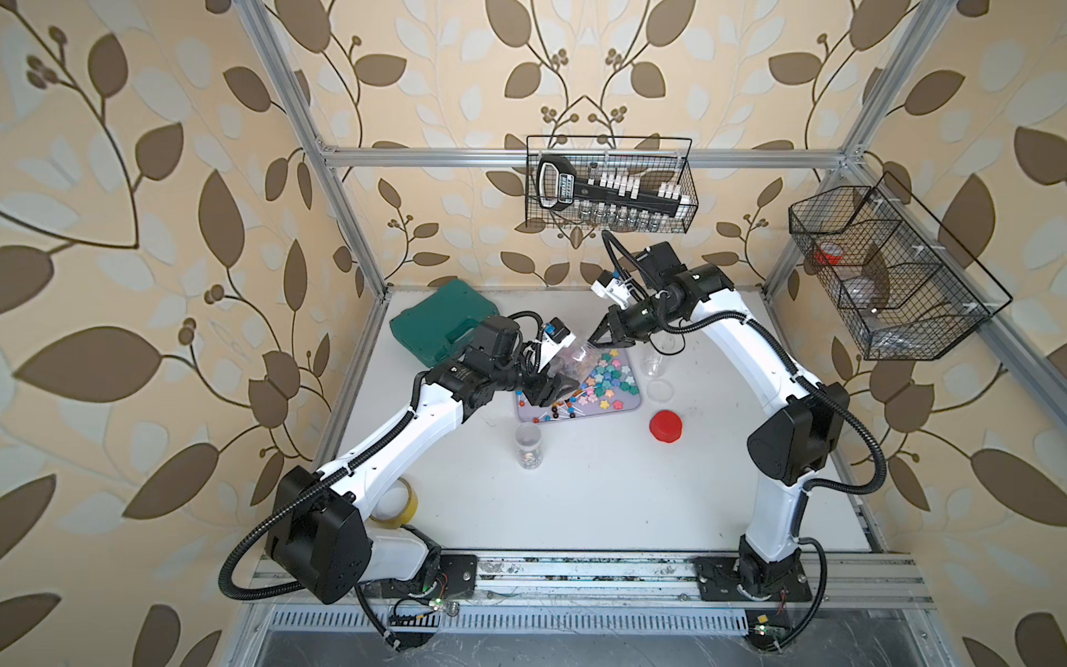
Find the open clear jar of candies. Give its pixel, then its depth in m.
(528, 437), 0.846 m
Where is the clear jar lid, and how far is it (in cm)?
(661, 391), 101.2 cm
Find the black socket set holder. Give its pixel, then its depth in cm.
(618, 199), 84.9 cm
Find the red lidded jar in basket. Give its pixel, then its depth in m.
(831, 254), 0.825 m
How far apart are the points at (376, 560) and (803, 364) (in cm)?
110.5
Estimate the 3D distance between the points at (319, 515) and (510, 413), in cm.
52.6
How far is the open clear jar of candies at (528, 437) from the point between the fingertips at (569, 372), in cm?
17.7
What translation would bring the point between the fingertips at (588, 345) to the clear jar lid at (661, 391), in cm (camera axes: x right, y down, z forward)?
20.0, 12.1, 22.2
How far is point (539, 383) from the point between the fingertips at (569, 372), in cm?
10.5
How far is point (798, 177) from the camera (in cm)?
98.3
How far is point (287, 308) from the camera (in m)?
0.852
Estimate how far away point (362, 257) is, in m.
1.138
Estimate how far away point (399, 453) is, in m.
0.471
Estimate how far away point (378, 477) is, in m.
0.447
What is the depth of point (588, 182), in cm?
85.2
